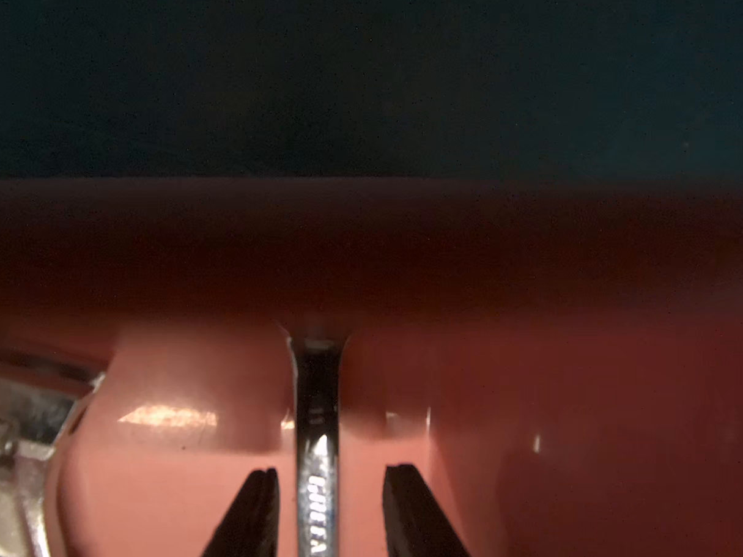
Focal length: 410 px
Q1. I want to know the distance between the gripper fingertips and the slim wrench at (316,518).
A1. about 0.014 m

